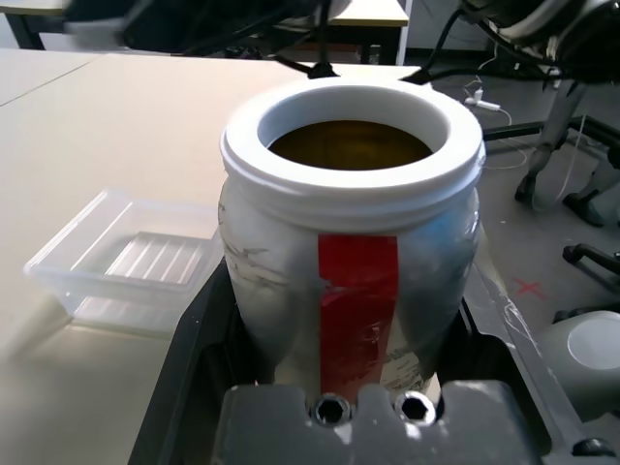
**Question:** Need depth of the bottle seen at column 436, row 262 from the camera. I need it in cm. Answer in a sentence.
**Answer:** The depth of the bottle seen at column 436, row 262 is 7.4 centimeters.

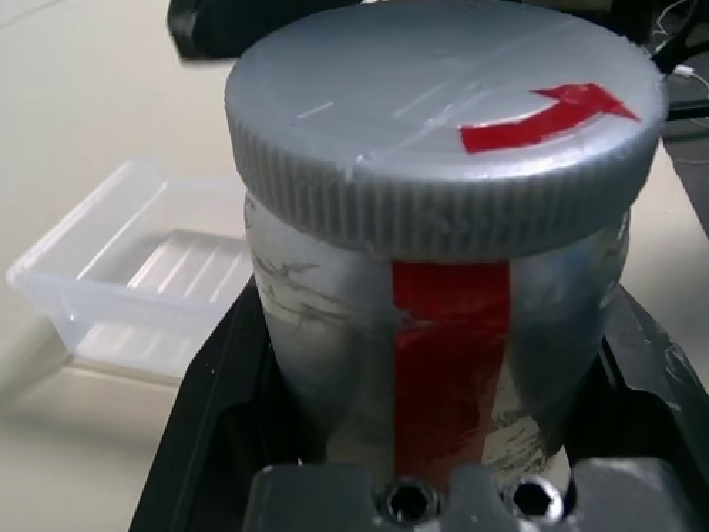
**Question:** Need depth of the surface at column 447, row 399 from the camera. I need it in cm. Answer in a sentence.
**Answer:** The depth of the surface at column 447, row 399 is 7.3 centimeters.

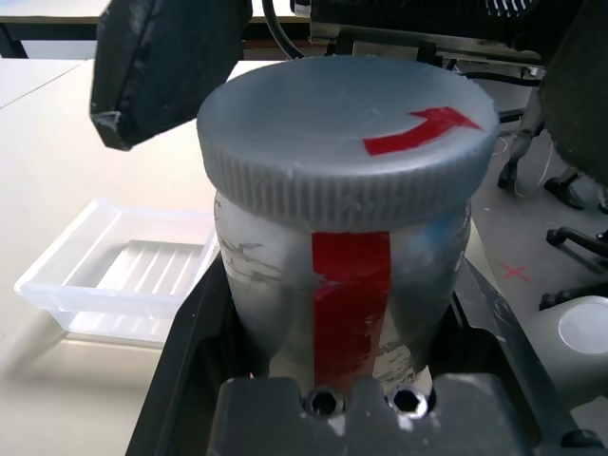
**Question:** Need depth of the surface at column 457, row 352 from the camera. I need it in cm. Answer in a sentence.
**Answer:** The depth of the surface at column 457, row 352 is 8.1 centimeters.

